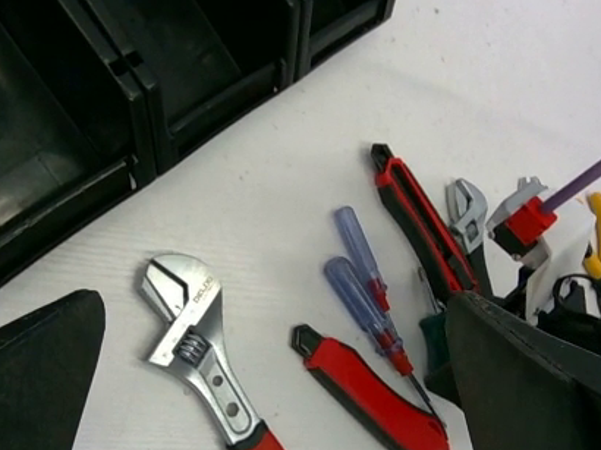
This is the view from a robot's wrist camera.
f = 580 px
Q: If the camera pans right, does the black divided tray at pixel (38, 40) leave the frame earlier or later than whatever is at the centre right now? Return JSON.
A: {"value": "earlier"}
Q: Left or right: which direction should I push the black divided tray at pixel (38, 40) to close its gap with the photo's centre line? Return JSON.
A: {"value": "right"}
